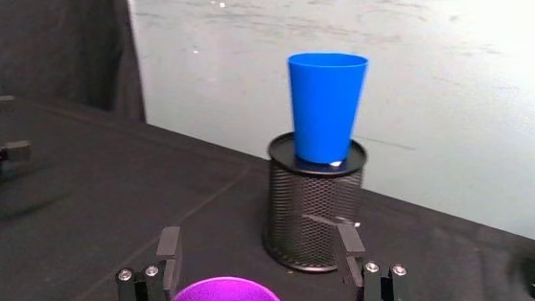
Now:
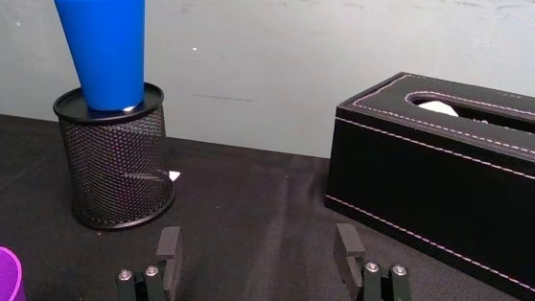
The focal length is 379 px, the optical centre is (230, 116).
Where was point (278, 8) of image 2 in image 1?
[461, 58]
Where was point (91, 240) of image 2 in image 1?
[283, 275]
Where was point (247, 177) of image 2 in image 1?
[430, 242]
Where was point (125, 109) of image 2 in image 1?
[331, 164]
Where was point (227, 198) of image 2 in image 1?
[411, 261]
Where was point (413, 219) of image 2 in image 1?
out of view
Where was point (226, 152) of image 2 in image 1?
[403, 209]
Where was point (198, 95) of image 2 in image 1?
[356, 136]
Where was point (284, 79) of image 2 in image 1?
[456, 132]
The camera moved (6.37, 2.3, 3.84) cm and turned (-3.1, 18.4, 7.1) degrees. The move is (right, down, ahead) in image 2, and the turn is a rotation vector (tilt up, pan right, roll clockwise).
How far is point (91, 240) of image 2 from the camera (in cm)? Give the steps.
Match in image 1: (283, 275)
Lens distortion: small
Without the rotation = (283, 275) rotated by (3.1, -18.4, -7.1) degrees = (178, 251)
Shift in x = 178 - 91 = 87 px
Pixels from centre = 178 - 230 = -52 px
Depth = (focal length · move right - pixels from centre · move ahead) / shift = (379 · 6.37 - (-52) · 3.84) / 87 = (2414.23 - (-199.68)) / 87 = 2613.91 / 87 = 30.0 cm
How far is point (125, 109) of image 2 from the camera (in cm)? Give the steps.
Match in image 1: (331, 164)
Lens distortion: small
Without the rotation = (331, 164) rotated by (3.1, -18.4, -7.1) degrees = (211, 137)
Shift in x = 211 - 125 = 86 px
Pixels from centre = 211 - 230 = -19 px
Depth = (focal length · move right - pixels from centre · move ahead) / shift = (379 · 6.37 - (-19) · 3.84) / 86 = (2414.23 - (-72.96)) / 86 = 2487.19 / 86 = 28.9 cm
